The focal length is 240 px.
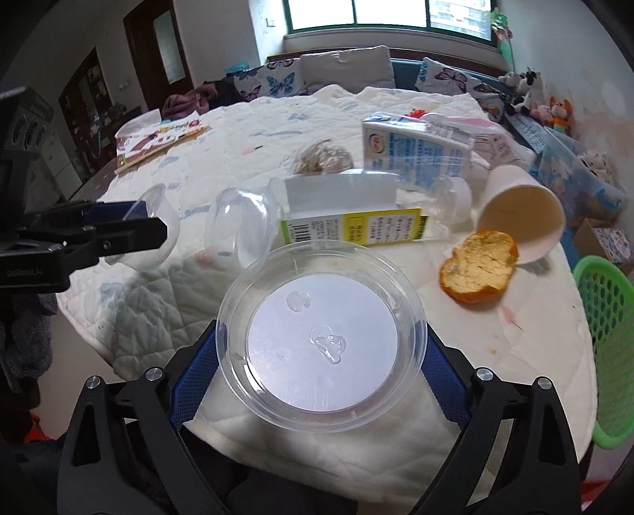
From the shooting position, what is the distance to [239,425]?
10.9cm

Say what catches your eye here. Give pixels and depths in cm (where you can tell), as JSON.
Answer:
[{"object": "blue-and-white milk carton", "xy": [412, 155], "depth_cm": 20.0}, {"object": "green mesh basket", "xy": [606, 317]}, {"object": "wider clear cup", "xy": [321, 341]}, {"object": "yellow label", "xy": [350, 218], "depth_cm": 16.1}, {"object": "empty dome lid", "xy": [238, 226], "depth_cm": 14.7}, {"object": "tipped paper cup", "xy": [519, 214], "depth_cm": 13.2}]

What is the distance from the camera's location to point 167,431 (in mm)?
43

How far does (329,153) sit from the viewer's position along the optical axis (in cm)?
18.6

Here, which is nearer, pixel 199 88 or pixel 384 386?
pixel 384 386

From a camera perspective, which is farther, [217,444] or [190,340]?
[190,340]

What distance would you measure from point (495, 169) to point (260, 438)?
0.920 feet

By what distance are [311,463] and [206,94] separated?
206.5 centimetres

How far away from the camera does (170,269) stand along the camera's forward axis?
196 millimetres

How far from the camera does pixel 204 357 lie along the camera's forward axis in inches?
3.39

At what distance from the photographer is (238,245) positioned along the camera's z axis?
14.7cm

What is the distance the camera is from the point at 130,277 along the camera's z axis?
0.20 metres

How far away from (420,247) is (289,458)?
17.0 cm

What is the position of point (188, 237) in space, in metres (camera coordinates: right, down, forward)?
(-0.132, -0.019, 0.223)

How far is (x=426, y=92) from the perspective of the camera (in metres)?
1.14

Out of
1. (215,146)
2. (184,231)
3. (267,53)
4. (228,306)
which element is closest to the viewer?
(228,306)

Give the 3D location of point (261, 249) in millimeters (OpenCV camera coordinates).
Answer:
(-36, -4, 153)

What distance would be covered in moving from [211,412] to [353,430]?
83 mm
